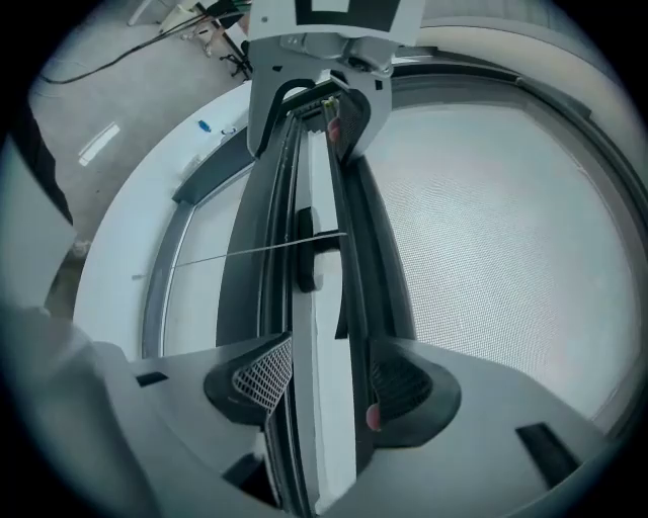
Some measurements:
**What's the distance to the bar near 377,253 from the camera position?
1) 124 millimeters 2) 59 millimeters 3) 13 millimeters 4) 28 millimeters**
1)

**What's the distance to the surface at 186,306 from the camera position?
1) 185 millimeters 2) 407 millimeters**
2)

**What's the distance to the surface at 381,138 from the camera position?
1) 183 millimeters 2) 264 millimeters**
2)

